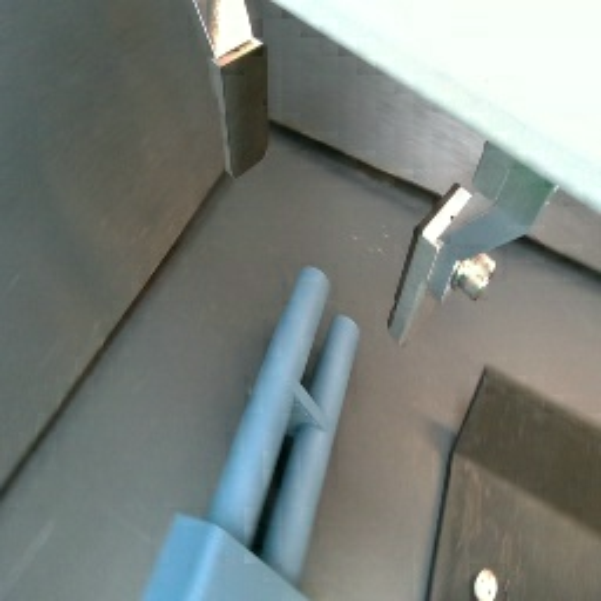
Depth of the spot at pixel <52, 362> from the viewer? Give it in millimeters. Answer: Approx. 202 mm
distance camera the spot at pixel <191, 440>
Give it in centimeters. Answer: Approx. 20.8 cm
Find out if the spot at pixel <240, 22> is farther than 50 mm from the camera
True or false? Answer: True
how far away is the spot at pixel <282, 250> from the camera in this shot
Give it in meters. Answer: Approx. 0.271 m
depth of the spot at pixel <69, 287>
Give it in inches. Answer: Approx. 8.3 in
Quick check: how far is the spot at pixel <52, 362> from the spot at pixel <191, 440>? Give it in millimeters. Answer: Approx. 83 mm
